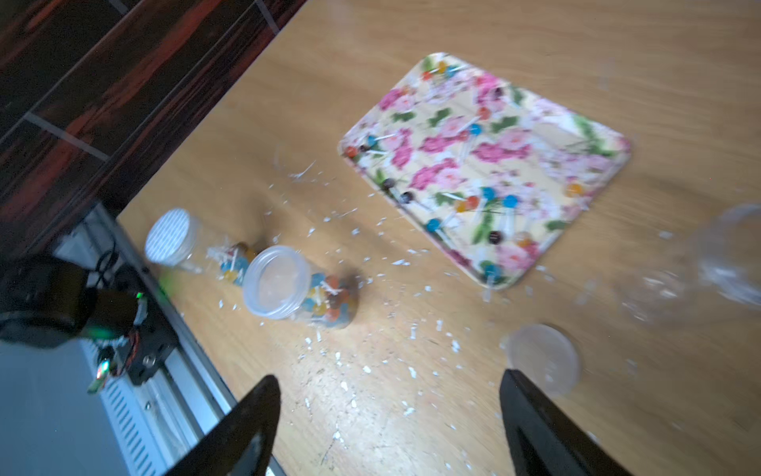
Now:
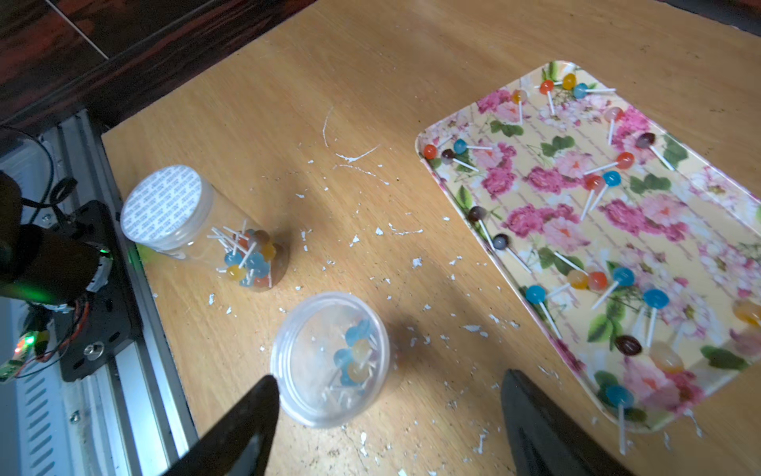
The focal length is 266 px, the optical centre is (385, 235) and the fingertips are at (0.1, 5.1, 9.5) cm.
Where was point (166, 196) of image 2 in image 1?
[169, 229]
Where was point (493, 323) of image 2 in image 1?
[411, 254]
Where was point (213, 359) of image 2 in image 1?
[231, 342]
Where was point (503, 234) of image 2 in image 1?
[407, 192]
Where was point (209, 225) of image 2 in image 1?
[204, 246]
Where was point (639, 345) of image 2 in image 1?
[500, 234]
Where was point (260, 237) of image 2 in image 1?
[241, 246]
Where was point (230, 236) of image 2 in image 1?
[220, 251]
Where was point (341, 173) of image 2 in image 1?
[293, 188]
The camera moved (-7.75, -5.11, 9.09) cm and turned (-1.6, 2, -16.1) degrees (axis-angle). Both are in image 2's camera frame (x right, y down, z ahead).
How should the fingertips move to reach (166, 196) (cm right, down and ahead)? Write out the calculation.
Same point in image 1: (169, 229)
Lens distortion: small
Without the rotation = (169, 229) rotated by (1.6, -2, 16.1) degrees = (164, 158)
Shift in y = 158 - 196 = -38 px
Pixels from centre = 158 - 235 = -77 px
Depth = (focal length * move down - pixels from centre * move ahead) / shift = (266 * (-5.11) - (-77) * 9.09) / (-38) = (-1359.26 - (-699.93)) / (-38) = -659.33 / (-38) = 17.4 cm
Right of the camera: about -14.4 cm
Down from the camera: about -2.4 cm
Offset = (right, down, depth) - fingertips = (-14.4, -2.4, 17.4) - (0.1, 5.1, 9.5) = (-14.5, -7.5, 7.9) cm
Is that point where the fingertips would close? no
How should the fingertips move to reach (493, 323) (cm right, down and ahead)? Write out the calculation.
Same point in image 1: (411, 254)
Lens distortion: small
Without the rotation = (411, 254) rotated by (1.6, -2, 16.1) degrees = (397, 252)
Shift in x = 397 - 493 = -96 px
Pixels from centre = 397 - 385 = 12 px
Depth = (focal length * move right - pixels from centre * move ahead) / shift = (266 * (-7.75) - 12 * 9.09) / (-96) = (-2061.5 - 109.08) / (-96) = -2170.58 / (-96) = 22.6 cm
Right of the camera: about 9.2 cm
Down from the camera: about 6.9 cm
Offset = (right, down, depth) - fingertips = (9.2, 6.9, 22.6) - (0.1, 5.1, 9.5) = (9.1, 1.8, 13.1) cm
Is that point where the fingertips would close? no
